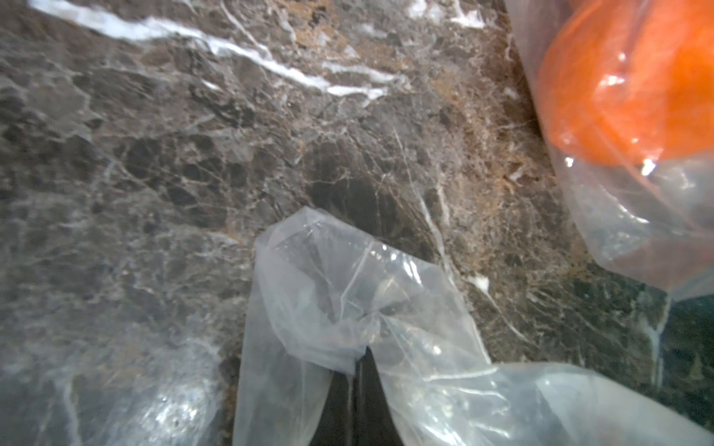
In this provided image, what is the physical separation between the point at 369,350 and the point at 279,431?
0.043 metres

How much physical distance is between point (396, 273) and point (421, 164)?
0.155 ft

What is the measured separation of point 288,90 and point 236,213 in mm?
51

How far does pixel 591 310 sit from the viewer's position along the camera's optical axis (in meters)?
0.132

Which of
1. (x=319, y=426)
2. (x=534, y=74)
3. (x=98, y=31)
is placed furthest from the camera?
(x=534, y=74)

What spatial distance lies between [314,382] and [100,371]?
0.068 meters

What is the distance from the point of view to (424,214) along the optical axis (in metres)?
0.112

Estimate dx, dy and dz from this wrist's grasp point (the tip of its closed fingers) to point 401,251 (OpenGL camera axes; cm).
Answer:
(2.1, 3.7, -1.2)

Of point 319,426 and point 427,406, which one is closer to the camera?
point 319,426

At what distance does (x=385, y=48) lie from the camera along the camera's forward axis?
0.115 meters

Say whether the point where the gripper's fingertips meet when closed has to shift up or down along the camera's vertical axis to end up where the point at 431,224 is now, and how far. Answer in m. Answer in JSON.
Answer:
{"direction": "up", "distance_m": 0.047}

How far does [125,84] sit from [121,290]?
2.60 inches

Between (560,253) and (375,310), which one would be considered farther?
(560,253)

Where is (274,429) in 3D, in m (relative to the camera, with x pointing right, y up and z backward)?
(-0.027, -0.072, -0.090)

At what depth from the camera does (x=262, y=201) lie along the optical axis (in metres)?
0.095

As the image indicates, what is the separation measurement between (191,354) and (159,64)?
9.7 cm

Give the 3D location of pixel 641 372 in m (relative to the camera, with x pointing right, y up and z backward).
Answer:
(0.160, -0.081, -0.138)

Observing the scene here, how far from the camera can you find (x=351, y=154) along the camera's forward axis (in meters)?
0.106

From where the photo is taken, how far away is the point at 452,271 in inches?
4.46

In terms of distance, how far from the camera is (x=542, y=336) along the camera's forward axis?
123 millimetres

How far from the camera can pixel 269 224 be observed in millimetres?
95

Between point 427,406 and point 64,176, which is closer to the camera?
point 64,176

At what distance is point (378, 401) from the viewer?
0.219 feet

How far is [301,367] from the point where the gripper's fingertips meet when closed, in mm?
19

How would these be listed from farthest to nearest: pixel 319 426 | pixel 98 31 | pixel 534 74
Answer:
pixel 534 74, pixel 98 31, pixel 319 426

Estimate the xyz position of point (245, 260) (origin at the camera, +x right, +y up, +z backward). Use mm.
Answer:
(-39, -15, -92)

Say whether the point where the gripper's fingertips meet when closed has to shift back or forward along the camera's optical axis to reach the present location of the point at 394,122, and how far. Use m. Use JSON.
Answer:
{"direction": "forward", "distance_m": 0.017}
